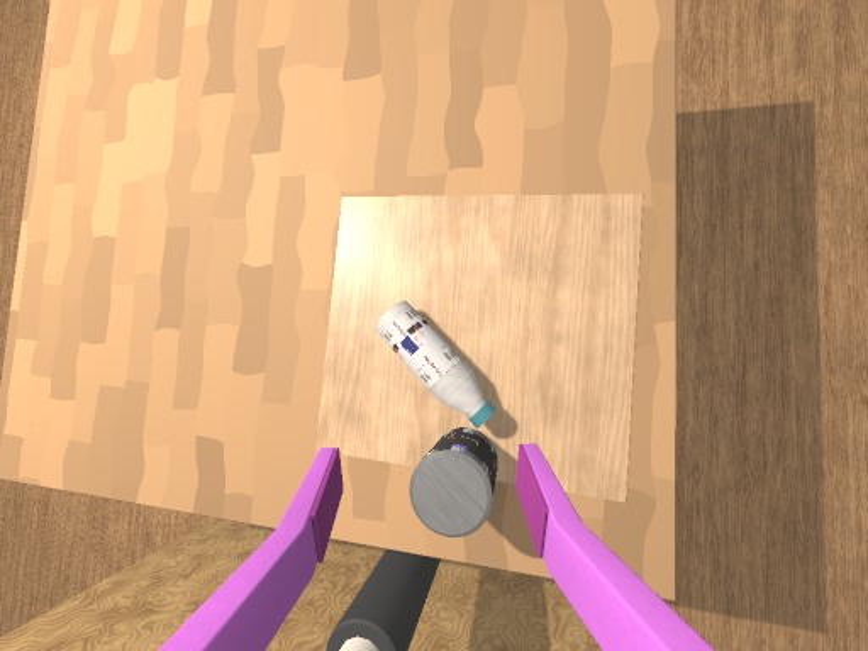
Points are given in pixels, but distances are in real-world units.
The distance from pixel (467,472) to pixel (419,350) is 5.3 inches.
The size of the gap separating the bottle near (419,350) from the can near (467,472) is 0.3 inches.
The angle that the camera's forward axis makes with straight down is 14 deg.
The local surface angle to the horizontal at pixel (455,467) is 2 deg.
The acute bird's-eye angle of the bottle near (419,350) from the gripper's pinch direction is 47 deg.
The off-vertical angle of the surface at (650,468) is 90 deg.
